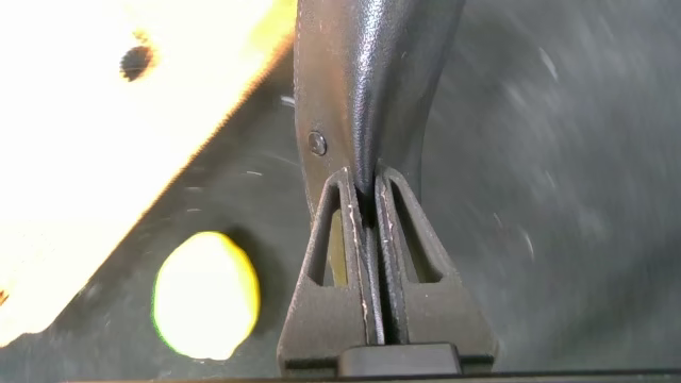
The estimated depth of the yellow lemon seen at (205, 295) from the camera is 22.9 centimetres.
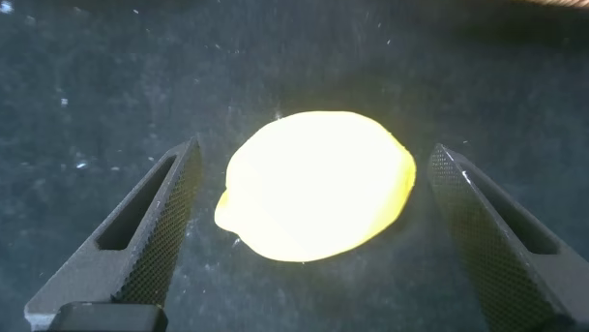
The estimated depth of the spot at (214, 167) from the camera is 17.4 centimetres.
